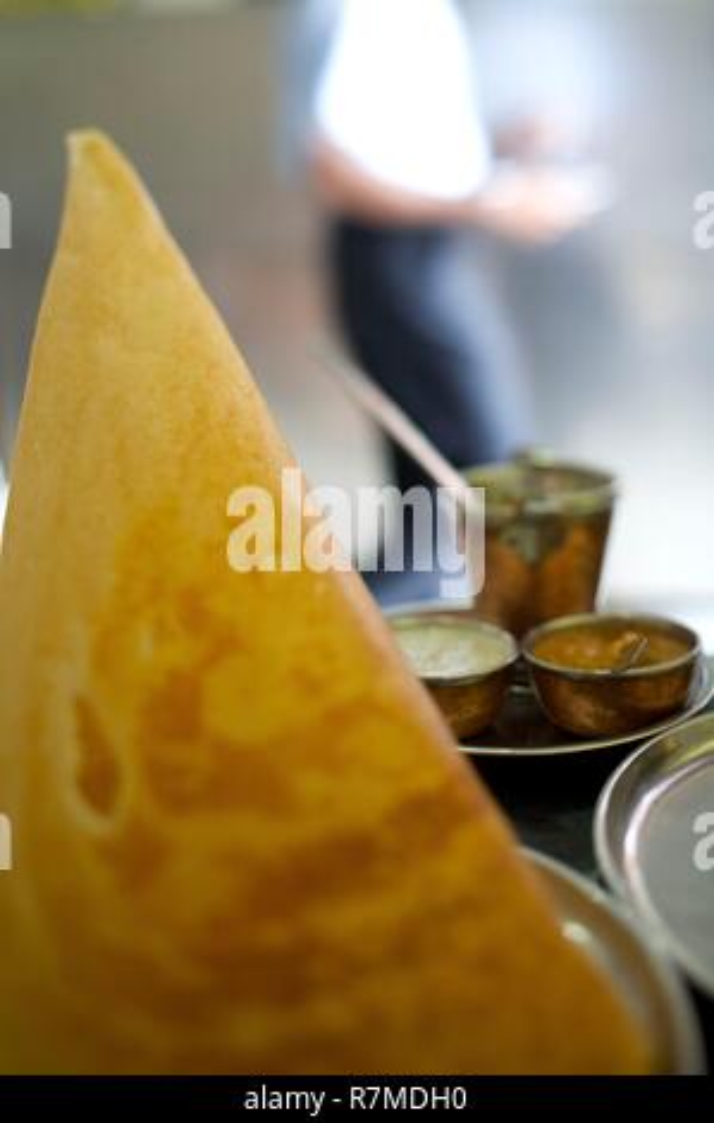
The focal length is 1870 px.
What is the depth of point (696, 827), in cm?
77.3
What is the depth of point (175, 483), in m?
0.65
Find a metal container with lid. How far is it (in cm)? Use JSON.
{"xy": [543, 538], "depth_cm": 96.3}
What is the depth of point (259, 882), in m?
0.62
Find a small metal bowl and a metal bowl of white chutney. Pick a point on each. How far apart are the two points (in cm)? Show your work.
Small metal bowl: pixel (612, 686), depth ≈ 85.5 cm
Metal bowl of white chutney: pixel (459, 663), depth ≈ 89.9 cm
Difference in the image plane ≈ 6.8 cm
Depth difference = 89.9 - 85.5 = 4.4 cm
Distance = √(difference in the image plane² + depth difference²) = √(6.8² + 4.4²) = 8.1 cm
